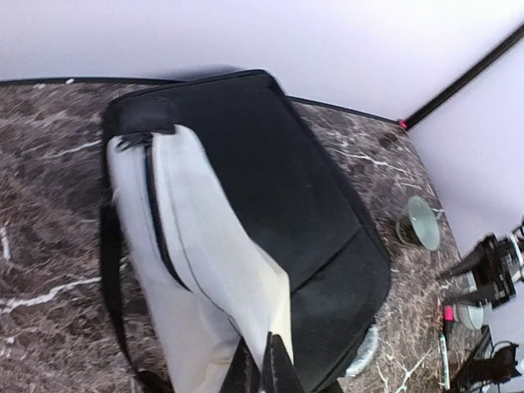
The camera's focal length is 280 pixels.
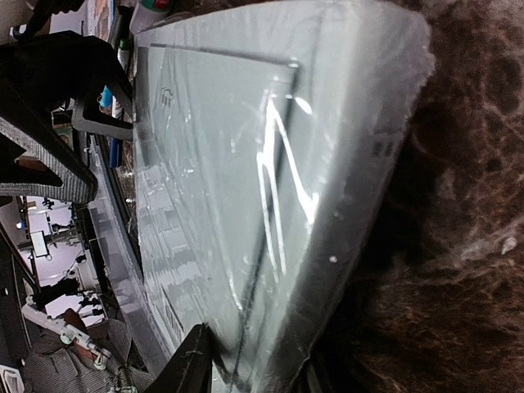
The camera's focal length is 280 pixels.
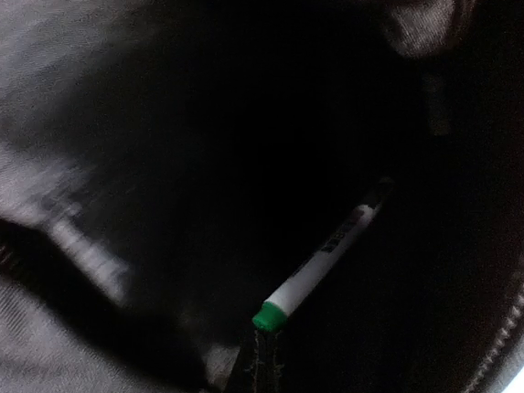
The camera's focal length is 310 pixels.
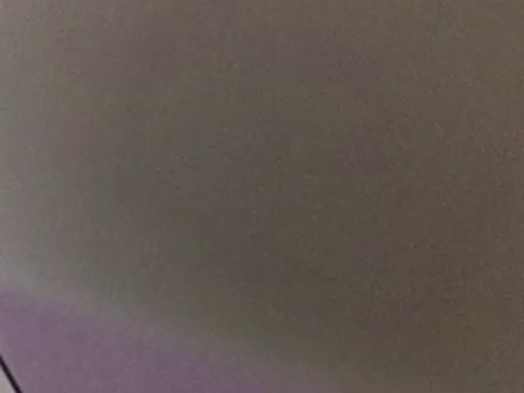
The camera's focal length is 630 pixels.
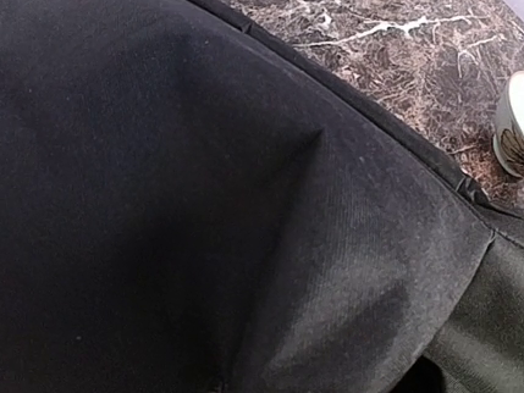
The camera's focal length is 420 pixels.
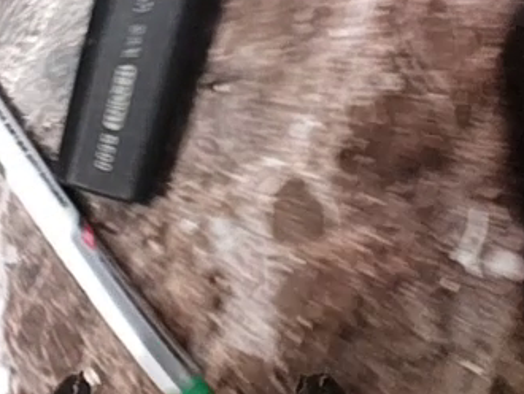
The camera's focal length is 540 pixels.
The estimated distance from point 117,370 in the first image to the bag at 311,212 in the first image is twenty-nine centimetres.
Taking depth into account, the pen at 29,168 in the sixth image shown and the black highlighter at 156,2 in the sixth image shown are five centimetres apart.
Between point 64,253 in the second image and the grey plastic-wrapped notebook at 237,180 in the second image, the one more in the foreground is the grey plastic-wrapped notebook at 237,180 in the second image.
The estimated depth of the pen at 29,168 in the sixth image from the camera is eleven centimetres.
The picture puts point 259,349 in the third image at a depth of eight centimetres.
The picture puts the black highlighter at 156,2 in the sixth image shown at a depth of eleven centimetres.
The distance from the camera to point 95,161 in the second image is forty-two centimetres.
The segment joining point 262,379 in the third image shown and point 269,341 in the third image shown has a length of two centimetres.
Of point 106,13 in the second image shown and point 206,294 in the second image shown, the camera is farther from point 106,13 in the second image shown.
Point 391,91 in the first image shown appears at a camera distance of sixty-seven centimetres.
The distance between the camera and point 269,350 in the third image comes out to eight centimetres.
